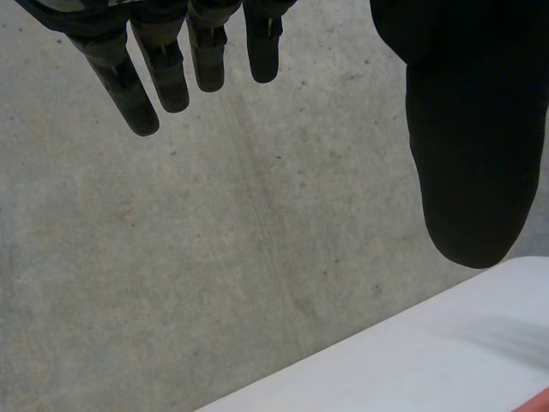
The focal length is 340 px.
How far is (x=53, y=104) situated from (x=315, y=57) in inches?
21.51

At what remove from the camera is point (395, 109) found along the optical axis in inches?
32.55

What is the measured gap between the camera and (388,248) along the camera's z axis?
0.792 meters

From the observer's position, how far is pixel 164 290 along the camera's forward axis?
0.645 meters

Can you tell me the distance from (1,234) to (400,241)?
2.643 ft

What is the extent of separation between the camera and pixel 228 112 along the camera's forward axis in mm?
704

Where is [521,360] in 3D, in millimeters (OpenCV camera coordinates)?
(386, 238, 525)

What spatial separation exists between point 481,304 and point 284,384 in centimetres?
45.3

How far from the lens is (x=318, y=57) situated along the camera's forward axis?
77.3 centimetres

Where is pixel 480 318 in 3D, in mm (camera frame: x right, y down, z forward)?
(410, 218, 667)

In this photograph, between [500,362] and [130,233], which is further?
[130,233]

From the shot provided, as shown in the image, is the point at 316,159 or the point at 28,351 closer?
the point at 28,351

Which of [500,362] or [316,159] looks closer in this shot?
[500,362]

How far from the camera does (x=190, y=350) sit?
2.132 feet

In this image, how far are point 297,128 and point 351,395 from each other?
0.528 metres

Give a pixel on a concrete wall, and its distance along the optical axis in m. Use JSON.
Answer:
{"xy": [215, 258], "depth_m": 0.676}

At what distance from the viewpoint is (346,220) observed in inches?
30.16

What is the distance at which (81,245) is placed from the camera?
2.004 feet
